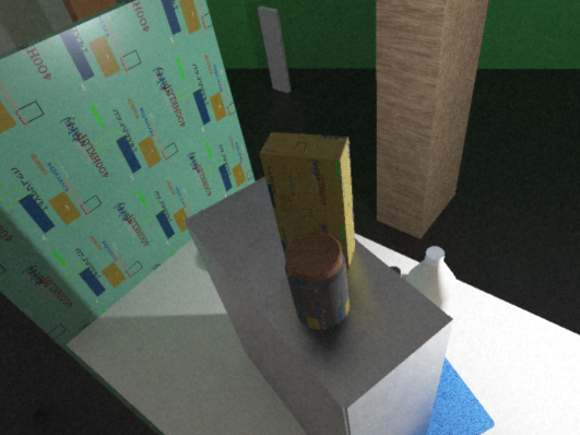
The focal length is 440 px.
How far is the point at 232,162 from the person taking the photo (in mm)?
1290

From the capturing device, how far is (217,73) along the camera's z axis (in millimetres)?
1141

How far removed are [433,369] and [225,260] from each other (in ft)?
1.06

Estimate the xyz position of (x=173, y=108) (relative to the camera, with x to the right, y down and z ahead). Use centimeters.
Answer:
(-27.1, -25.2, 107.7)

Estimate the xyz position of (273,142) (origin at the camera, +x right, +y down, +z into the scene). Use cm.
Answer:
(-1.7, -8.1, 48.9)

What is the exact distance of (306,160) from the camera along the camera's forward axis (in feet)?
1.53

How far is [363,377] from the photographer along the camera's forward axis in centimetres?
46.2

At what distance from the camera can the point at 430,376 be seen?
0.57 m

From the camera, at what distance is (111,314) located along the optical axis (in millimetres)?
1122

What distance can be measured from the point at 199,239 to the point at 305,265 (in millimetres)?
257

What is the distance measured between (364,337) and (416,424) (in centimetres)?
29.0

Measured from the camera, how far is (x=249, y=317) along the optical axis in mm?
648

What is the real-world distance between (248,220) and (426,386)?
1.166ft

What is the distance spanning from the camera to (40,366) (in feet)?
7.11
